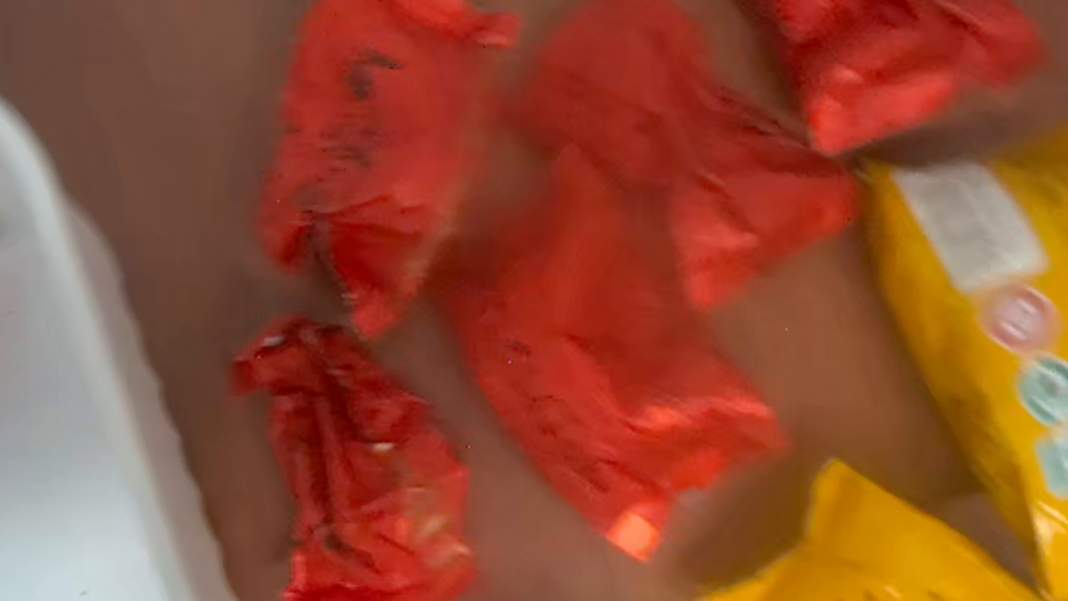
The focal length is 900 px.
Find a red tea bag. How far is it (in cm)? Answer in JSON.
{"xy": [371, 462], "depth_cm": 23.0}
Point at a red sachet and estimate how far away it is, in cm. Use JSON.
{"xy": [390, 79], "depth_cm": 23.1}
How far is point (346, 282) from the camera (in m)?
0.238
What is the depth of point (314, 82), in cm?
23.7
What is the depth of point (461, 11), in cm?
23.8
